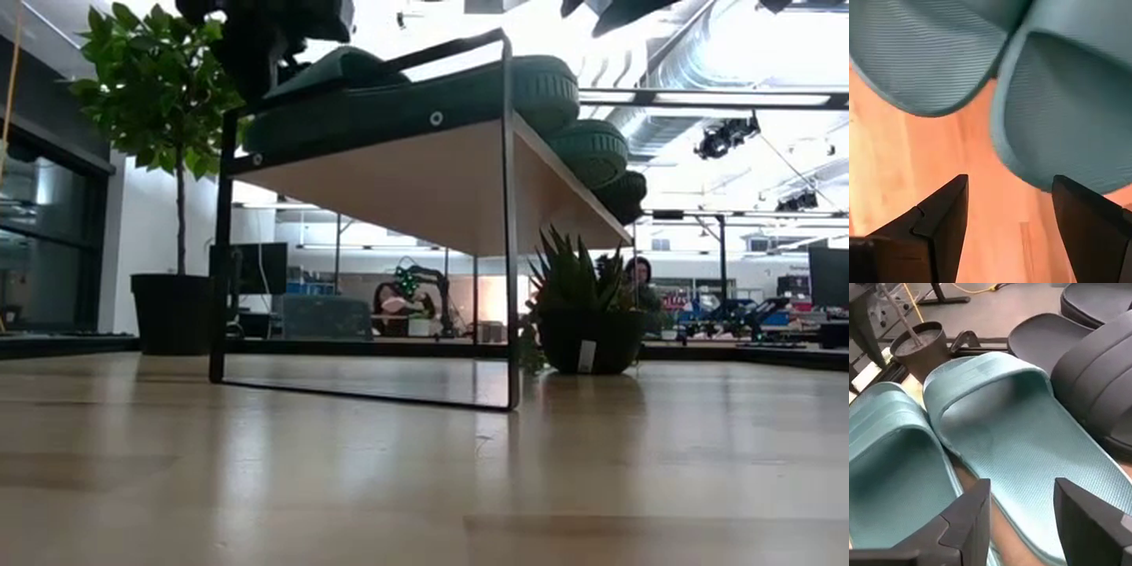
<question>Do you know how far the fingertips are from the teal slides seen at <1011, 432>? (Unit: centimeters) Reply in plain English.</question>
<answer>Distance from the fingertips to the teal slides seen at <1011, 432>: 12.8cm.</answer>
